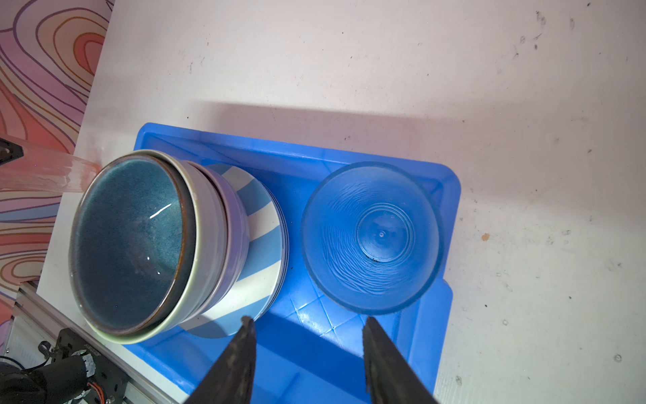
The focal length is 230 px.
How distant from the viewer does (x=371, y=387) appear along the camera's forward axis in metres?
0.082

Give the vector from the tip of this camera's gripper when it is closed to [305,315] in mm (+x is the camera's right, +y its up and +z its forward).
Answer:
(-5, -83, 186)

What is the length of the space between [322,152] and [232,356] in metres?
0.157

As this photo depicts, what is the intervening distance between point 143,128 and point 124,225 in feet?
0.401

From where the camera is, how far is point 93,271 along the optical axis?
217 millimetres

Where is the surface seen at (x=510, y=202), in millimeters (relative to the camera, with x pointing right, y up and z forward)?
(202, -1, 228)

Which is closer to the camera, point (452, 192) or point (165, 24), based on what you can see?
point (452, 192)

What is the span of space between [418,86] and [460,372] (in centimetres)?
29.4

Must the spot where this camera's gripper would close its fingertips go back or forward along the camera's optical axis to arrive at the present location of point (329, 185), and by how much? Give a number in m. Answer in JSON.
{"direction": "forward", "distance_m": 0.055}

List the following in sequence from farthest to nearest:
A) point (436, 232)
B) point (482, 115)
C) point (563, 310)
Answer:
point (482, 115) > point (563, 310) > point (436, 232)

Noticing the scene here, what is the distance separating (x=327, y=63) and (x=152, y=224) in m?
0.296

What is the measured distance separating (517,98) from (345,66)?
19.7 cm

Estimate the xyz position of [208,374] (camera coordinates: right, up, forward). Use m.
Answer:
(-0.029, -0.047, 0.065)

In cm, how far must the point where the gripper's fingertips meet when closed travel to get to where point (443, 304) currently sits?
11.3

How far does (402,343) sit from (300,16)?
16.48 inches

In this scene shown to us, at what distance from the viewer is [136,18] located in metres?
0.497

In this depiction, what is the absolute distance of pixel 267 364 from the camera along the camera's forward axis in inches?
10.40

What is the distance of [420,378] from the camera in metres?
0.155

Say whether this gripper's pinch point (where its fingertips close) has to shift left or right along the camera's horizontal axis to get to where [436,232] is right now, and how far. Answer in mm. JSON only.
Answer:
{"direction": "right", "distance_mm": 69}

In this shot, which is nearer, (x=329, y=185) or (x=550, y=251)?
(x=329, y=185)

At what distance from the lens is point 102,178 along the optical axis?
0.694 feet

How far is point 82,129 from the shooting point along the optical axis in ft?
1.697

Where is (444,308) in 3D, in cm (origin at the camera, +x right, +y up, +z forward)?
(9.2, -6.9, 15.5)

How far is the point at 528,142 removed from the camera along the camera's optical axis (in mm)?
229

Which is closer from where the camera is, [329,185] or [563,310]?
[329,185]

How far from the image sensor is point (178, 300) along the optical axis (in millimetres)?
172

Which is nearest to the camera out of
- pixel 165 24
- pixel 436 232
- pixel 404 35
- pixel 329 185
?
pixel 436 232
